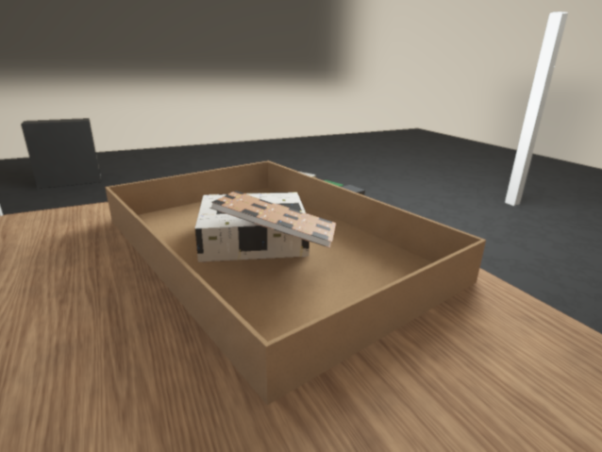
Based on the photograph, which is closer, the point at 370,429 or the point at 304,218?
the point at 370,429

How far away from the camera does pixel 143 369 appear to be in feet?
1.437

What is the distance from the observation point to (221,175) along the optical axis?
3.111 feet

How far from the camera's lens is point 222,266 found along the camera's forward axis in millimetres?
650

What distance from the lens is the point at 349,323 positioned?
439mm

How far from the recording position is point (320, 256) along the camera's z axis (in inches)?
27.19

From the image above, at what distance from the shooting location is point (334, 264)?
66.3 centimetres

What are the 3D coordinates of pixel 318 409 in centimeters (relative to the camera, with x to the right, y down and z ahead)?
(1.8, 18.5, 39.3)

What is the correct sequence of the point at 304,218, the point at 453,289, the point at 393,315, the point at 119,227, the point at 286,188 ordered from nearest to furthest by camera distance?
the point at 393,315
the point at 453,289
the point at 304,218
the point at 119,227
the point at 286,188

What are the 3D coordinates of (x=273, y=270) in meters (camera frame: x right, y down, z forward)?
(-0.046, 0.073, 0.641)

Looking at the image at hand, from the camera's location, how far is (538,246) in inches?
96.13

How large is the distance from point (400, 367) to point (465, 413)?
3.17 inches

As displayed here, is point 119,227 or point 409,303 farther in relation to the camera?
point 119,227

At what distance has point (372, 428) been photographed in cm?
37.3

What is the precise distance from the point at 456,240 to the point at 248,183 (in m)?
0.555

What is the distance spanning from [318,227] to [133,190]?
17.73 inches

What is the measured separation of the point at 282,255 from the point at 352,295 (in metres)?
0.159
